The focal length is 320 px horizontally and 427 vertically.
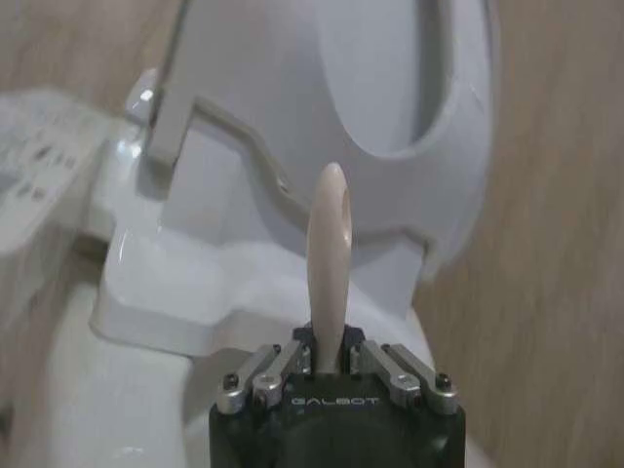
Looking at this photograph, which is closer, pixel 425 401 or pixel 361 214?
pixel 425 401

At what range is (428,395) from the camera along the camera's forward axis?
119 mm

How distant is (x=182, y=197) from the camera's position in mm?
295

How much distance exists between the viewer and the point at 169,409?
0.731ft

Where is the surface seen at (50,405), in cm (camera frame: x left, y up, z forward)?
(15.9, -7.6, 19.0)

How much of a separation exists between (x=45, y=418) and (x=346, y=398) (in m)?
0.19

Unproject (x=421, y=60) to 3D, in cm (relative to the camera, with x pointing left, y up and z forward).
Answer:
(-14.9, 18.3, 43.2)

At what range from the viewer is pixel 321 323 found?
6.35 inches

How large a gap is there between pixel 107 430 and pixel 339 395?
16.0cm

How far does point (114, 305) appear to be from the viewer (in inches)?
9.32

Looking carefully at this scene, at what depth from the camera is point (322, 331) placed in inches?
6.38

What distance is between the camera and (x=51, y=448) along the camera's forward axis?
6.91 inches

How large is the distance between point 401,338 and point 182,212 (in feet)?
0.97

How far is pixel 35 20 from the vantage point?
49.4 cm

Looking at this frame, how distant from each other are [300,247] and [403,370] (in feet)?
0.78

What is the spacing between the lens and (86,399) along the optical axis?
20.0 centimetres

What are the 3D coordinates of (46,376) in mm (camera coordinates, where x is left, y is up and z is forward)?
(171, -67, 201)

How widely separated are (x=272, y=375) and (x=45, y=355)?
0.619 ft

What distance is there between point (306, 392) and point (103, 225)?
0.24 metres
